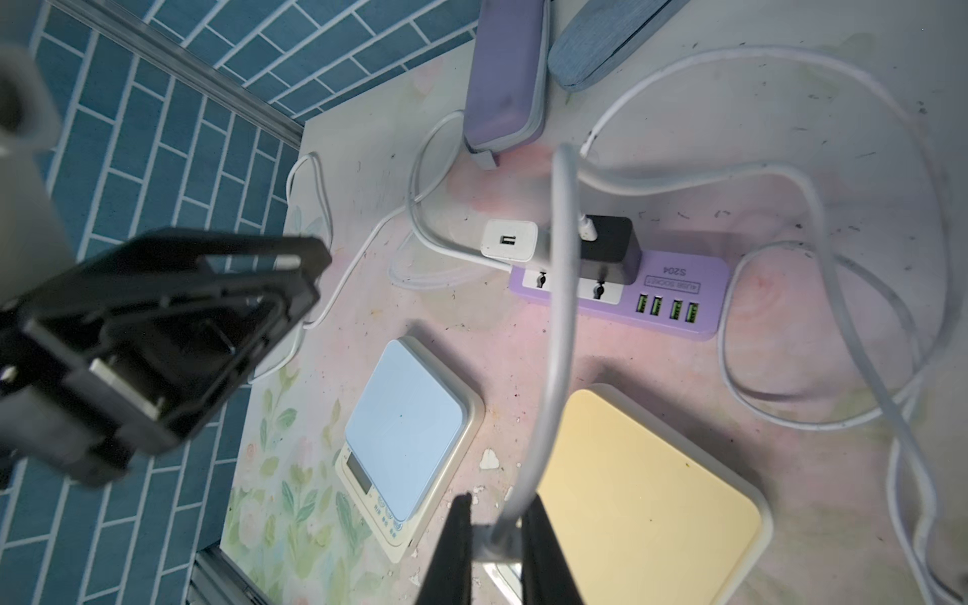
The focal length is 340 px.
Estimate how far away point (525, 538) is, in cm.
7.7
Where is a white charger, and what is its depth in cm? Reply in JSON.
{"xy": [508, 239], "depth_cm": 23.5}
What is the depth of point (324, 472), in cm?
43.7
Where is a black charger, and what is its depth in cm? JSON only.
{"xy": [610, 246], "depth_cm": 21.2}
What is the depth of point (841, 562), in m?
0.191
